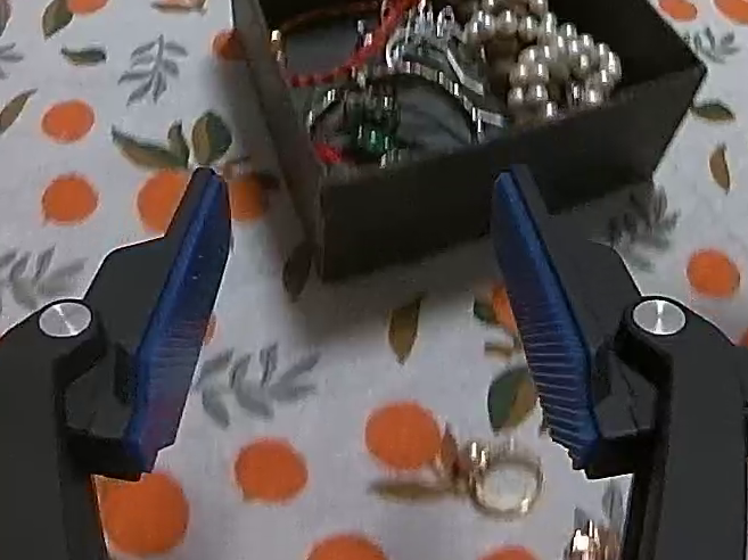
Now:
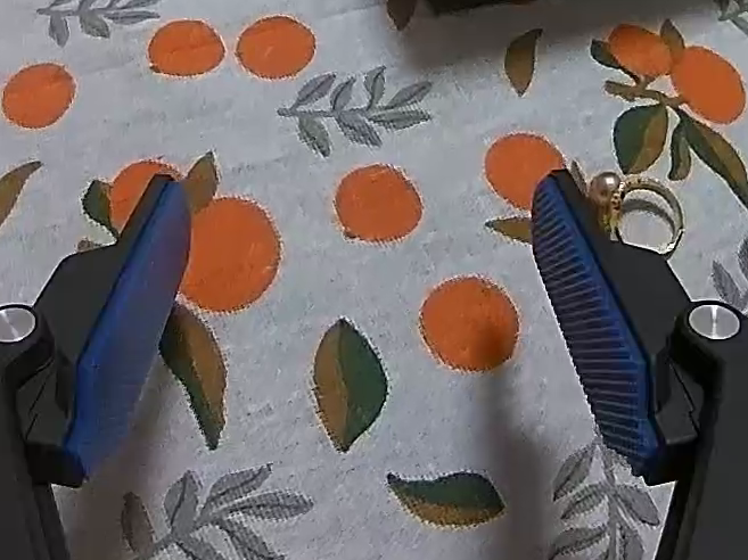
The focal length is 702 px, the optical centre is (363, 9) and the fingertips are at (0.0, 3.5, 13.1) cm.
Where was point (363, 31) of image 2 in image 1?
[261, 304]
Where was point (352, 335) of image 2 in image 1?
out of view
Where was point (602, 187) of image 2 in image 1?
[467, 456]
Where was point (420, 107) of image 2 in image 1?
[309, 380]
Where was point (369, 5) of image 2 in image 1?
[266, 276]
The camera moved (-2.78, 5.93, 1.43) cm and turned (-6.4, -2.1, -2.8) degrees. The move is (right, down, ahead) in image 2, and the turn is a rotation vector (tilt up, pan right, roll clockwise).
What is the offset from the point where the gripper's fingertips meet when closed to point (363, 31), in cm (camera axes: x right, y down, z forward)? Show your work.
Match in image 1: (261, 304)
Lens distortion: too large to triangulate
Estimated depth ≈ 19.3 cm
Right of the camera = (x - centre x) · depth / focal length = (363 - 363) · 19.3 / 702 = 0.0 cm
Down from the camera = (y - centre y) · depth / focal length = (31 - 9) · 19.3 / 702 = 0.6 cm
From the fingertips = (right, down, depth) - fingertips = (0.0, 0.6, 19.3) - (0.0, 3.5, 13.1) = (0.0, -2.9, 6.2) cm
Is that point where the fingertips would close? no
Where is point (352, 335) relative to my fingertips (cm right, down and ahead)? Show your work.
Match in image 1: out of view, so can't triangulate
Estimated depth ≈ 13.5 cm
Right of the camera ≈ -0.2 cm
Down from the camera ≈ 6.8 cm
From the fingertips = (right, down, depth) - fingertips = (-0.2, 6.8, 13.5) - (0.0, 3.5, 13.1) = (-0.2, 3.3, 0.4) cm
Is that point where the fingertips would close? no
